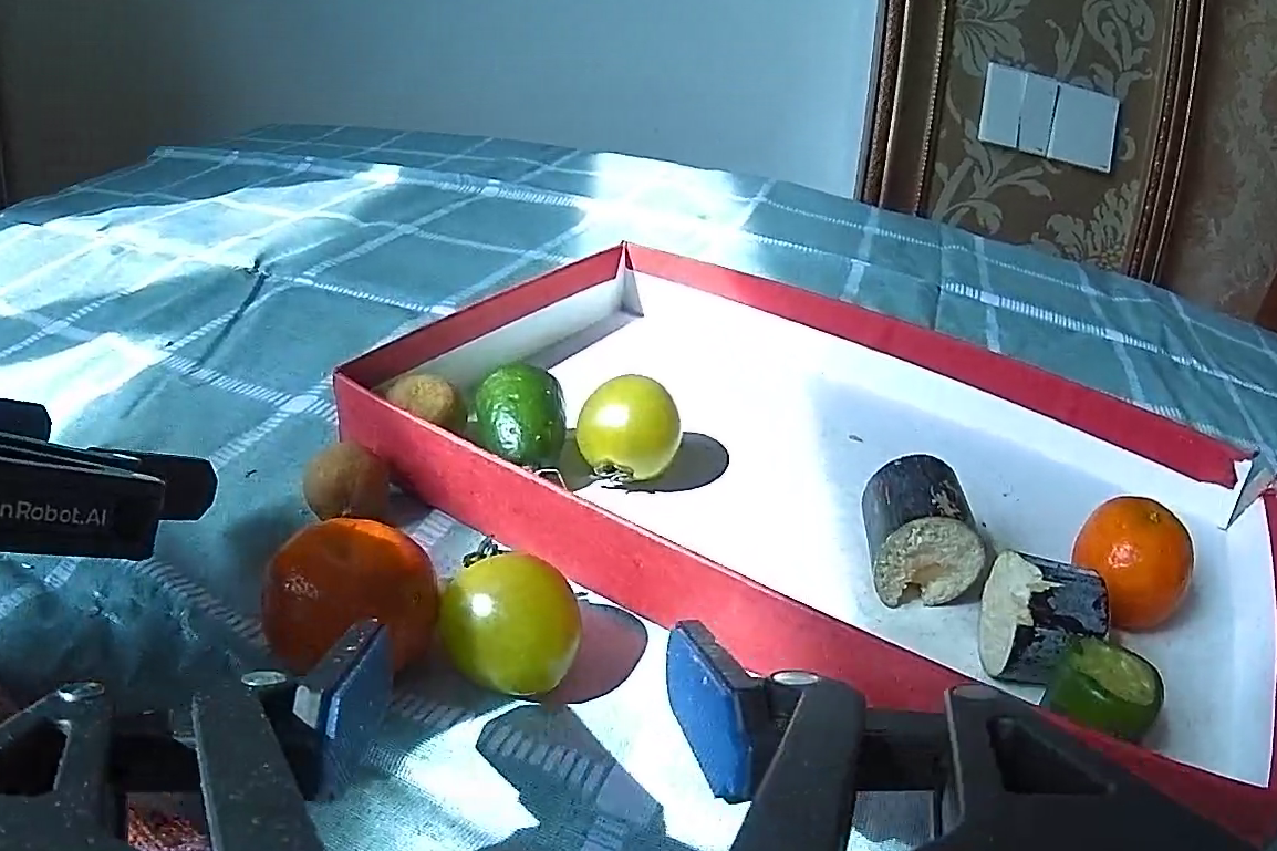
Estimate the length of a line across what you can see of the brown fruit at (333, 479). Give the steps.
True size ≈ 2.6 cm
Edges: (303, 479), (388, 481)
Apparent size = √((388 − 303)² + (481 − 479)²) = 85 px
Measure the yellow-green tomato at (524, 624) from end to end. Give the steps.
True size ≈ 3.4 cm
Edges: (439, 614), (579, 631)
Apparent size = √((579 − 439)² + (631 − 614)²) = 141 px
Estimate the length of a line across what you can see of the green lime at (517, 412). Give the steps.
True size ≈ 3.2 cm
Edges: (474, 398), (565, 428)
Apparent size = √((565 − 474)² + (428 − 398)²) = 96 px
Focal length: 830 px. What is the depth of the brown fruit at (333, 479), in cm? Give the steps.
Depth = focal length × true size ÷ apparent size = 830 × 2.6 ÷ 85 = 25.4 cm
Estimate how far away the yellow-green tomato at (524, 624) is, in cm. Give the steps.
Depth = focal length × true size ÷ apparent size = 830 × 3.4 ÷ 141 = 20.0 cm
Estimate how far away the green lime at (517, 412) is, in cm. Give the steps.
Depth = focal length × true size ÷ apparent size = 830 × 3.2 ÷ 96 = 27.7 cm
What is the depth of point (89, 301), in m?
0.411
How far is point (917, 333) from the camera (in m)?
0.322
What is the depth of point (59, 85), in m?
0.992
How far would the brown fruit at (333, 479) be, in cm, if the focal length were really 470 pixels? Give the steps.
Depth = focal length × true size ÷ apparent size = 470 × 2.6 ÷ 85 = 14.4 cm
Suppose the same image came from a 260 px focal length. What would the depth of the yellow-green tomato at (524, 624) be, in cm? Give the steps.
Depth = focal length × true size ÷ apparent size = 260 × 3.4 ÷ 141 = 6.3 cm
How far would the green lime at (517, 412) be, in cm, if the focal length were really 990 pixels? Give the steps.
Depth = focal length × true size ÷ apparent size = 990 × 3.2 ÷ 96 = 33.0 cm
